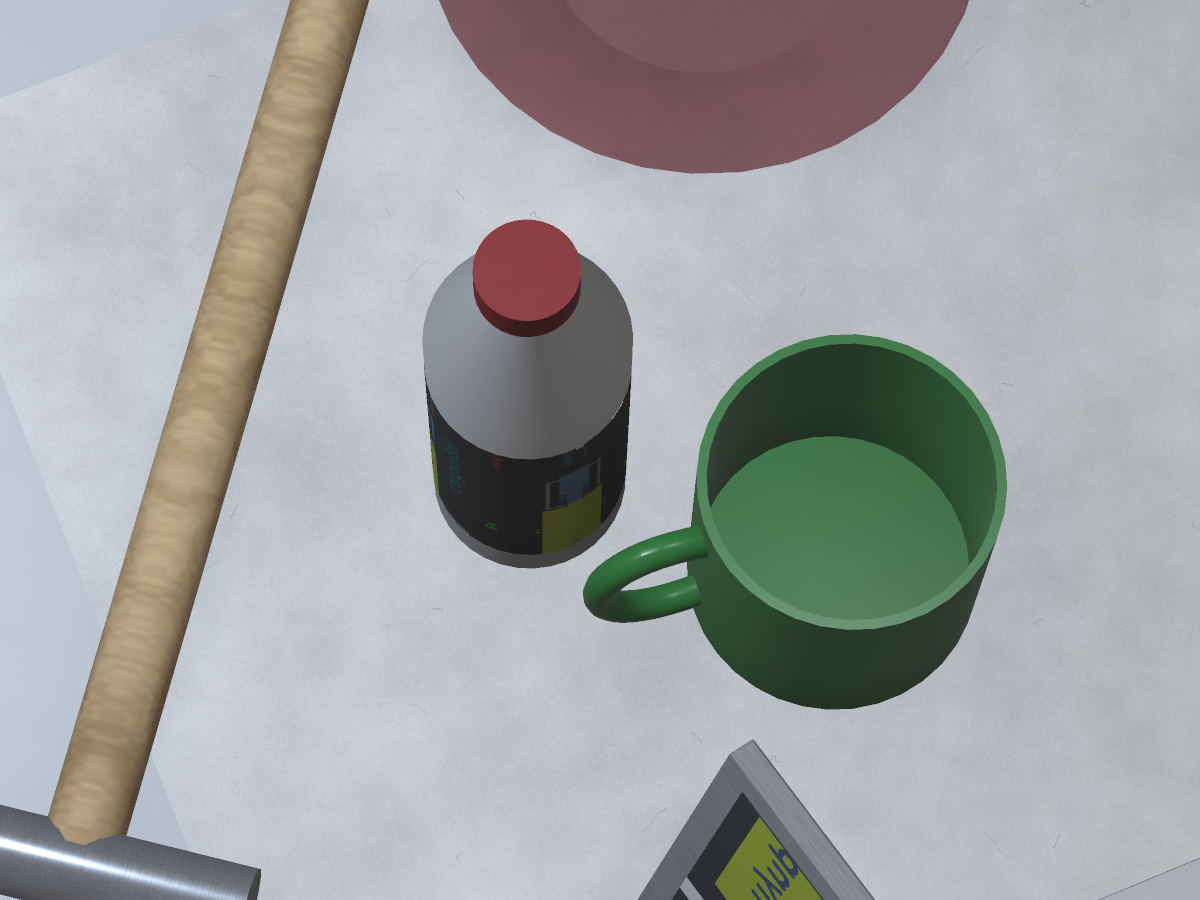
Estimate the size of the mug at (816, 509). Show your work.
Actual span ≈ 9.1 cm
Opposite edges: (699, 457), (980, 583)
Span in the image = √((980 − 699)² + (583 − 457)²) = 308 px
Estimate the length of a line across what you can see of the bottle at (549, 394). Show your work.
Actual span ≈ 5.9 cm
Opposite edges: (426, 389), (629, 398)
Span in the image = √((629 − 426)² + (398 − 389)²) = 203 px
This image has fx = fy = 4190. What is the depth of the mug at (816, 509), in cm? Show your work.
Depth = focal length × actual span / span in the image = 4190 × 9.1 / 308 = 123.8 cm
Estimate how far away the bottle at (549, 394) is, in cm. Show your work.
Depth = focal length × actual span / span in the image = 4190 × 5.9 / 203 = 121.8 cm
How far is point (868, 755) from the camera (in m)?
1.304
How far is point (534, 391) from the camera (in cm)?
118.6
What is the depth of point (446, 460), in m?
1.259
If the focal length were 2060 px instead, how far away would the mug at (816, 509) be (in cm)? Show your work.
Depth = focal length × actual span / span in the image = 2060 × 9.1 / 308 = 60.9 cm
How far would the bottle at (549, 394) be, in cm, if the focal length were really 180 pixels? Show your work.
Depth = focal length × actual span / span in the image = 180 × 5.9 / 203 = 5.2 cm
